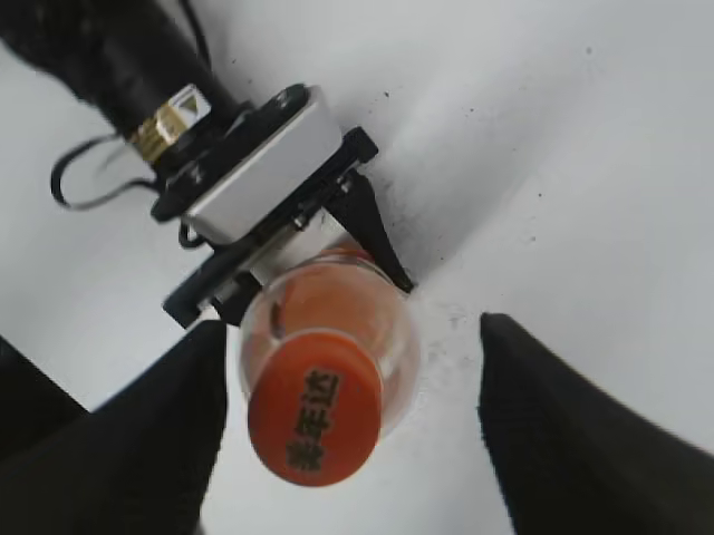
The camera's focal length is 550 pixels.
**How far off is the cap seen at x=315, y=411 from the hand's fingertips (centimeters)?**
Close to 1.5 cm.

